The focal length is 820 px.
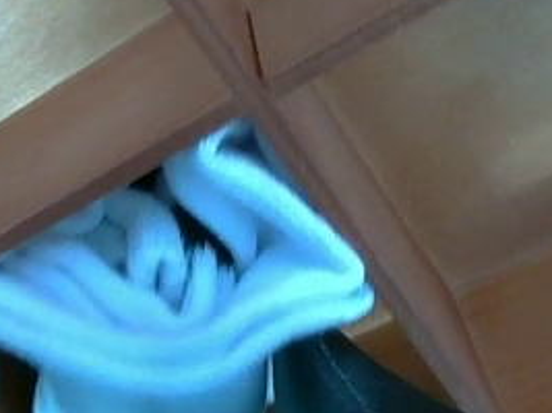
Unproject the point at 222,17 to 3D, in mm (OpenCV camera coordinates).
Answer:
(-7, -23, 98)

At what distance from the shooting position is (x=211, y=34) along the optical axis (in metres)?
0.094

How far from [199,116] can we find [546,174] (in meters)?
0.089

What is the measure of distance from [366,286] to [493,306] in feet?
0.205

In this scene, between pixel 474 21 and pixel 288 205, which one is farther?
pixel 474 21

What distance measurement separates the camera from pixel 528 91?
0.153 meters

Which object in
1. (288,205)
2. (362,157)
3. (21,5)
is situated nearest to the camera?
(288,205)

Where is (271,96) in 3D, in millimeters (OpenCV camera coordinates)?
(-1, -13, 99)

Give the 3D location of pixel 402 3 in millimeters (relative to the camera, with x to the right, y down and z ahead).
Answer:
(14, -23, 94)

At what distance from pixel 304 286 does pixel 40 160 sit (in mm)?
43

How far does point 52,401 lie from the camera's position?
128mm

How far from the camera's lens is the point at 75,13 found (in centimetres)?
13.6

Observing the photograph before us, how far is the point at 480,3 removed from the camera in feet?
0.469

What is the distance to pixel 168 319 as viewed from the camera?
116mm

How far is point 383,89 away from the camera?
0.150 m

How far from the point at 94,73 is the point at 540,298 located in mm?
96

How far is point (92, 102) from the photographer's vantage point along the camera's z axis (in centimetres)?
12.5

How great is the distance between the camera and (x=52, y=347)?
11.2cm

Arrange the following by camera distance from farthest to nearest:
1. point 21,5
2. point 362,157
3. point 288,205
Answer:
point 362,157
point 21,5
point 288,205

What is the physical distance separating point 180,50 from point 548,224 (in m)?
0.088

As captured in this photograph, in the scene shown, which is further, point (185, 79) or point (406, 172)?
point (406, 172)

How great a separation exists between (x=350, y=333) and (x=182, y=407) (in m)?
0.066

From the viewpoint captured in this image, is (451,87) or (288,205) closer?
(288,205)
